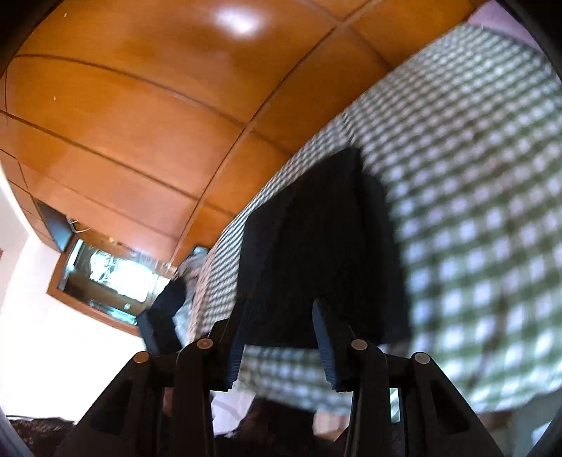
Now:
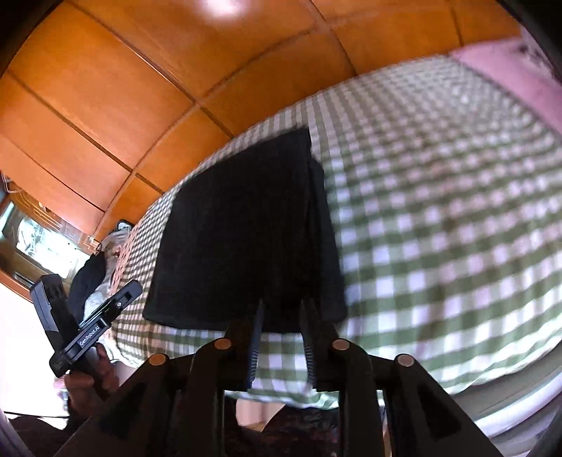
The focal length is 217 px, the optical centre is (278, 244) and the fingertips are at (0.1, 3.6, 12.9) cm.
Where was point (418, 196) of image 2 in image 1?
[479, 198]
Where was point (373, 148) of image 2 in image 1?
[428, 149]
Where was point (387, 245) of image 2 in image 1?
[453, 257]
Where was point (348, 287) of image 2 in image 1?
[415, 305]
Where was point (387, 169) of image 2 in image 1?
[444, 170]
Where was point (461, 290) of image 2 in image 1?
[523, 298]
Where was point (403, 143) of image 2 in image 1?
[455, 138]
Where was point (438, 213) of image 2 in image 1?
[499, 214]
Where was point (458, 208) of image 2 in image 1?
[518, 206]
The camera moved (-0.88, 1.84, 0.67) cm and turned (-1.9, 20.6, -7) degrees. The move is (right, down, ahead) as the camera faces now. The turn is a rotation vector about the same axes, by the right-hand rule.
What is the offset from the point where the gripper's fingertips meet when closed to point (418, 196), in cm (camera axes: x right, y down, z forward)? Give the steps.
Match in image 1: (479, 198)
Lens distortion: too large to triangulate
Depth: about 17.1 cm
Right of the camera: about 13.3 cm
Down from the camera: about -4.5 cm
Offset = (right, down, depth) - fingertips = (13.3, -4.5, 17.1) - (0.1, 3.6, 12.9) = (13.2, -8.1, 4.2) cm
Between the fingers? no
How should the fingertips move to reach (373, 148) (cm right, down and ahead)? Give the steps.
Match in image 1: (428, 149)
Lens distortion: too large to triangulate
Depth: about 23.7 cm
Right of the camera: about 12.0 cm
Down from the camera: about -12.1 cm
Offset = (right, down, depth) - fingertips = (12.0, -12.1, 23.7) - (0.1, 3.6, 12.9) = (11.9, -15.7, 10.8) cm
Between the fingers? no
